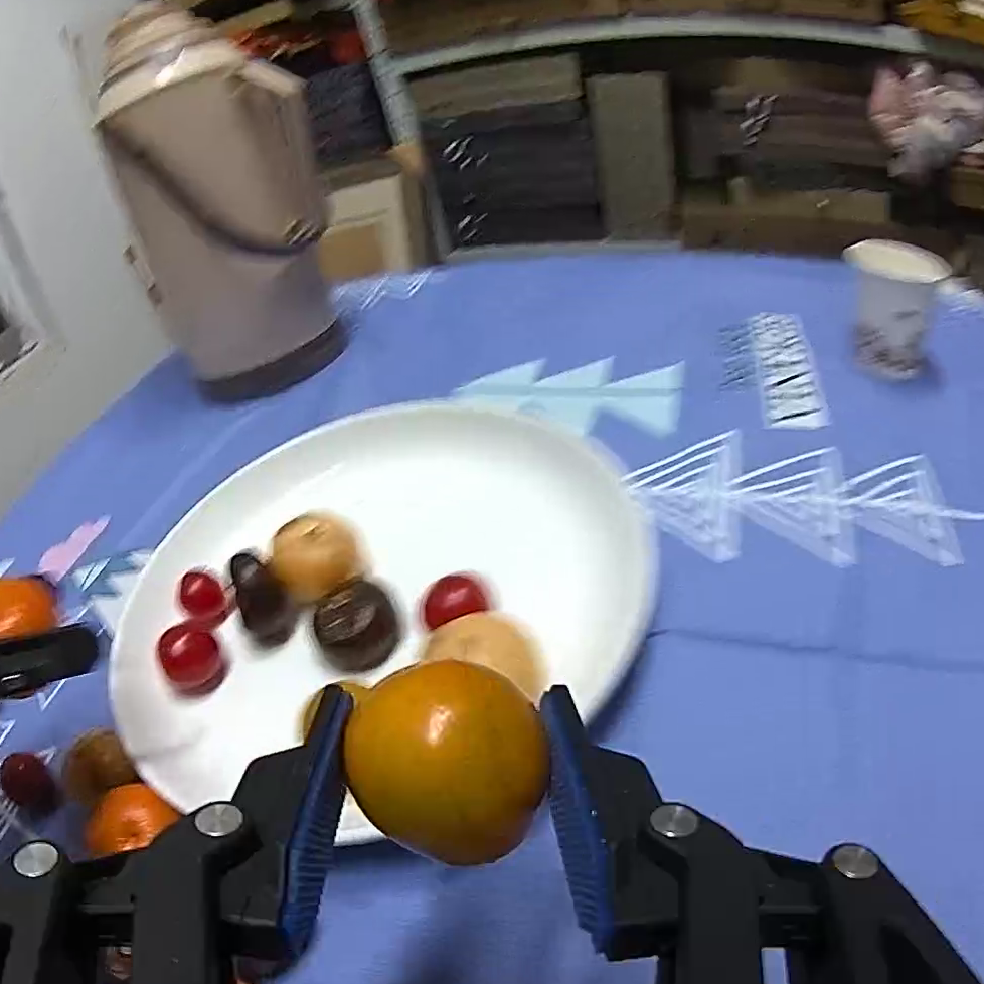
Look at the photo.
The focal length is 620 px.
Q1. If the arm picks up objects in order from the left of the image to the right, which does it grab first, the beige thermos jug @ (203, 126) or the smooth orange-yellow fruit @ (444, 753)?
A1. the beige thermos jug

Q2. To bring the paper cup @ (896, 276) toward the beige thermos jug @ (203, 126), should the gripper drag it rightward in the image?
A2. no

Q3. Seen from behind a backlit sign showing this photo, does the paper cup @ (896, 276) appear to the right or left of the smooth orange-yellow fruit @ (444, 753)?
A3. left

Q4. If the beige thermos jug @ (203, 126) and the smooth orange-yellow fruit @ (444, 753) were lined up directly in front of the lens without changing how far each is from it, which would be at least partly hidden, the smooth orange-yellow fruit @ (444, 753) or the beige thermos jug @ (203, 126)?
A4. the beige thermos jug

